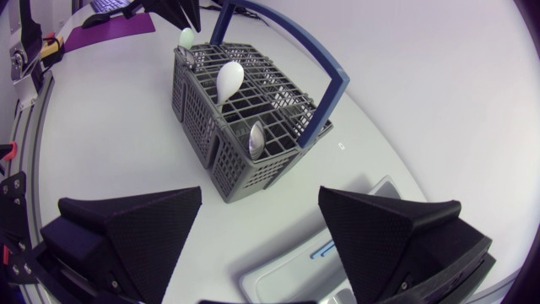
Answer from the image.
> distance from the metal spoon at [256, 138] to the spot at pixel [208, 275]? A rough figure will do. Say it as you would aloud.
Eighteen centimetres
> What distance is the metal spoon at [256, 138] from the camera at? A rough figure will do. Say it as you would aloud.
Sixteen centimetres
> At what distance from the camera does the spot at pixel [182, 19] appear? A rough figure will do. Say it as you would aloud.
Twenty-one centimetres
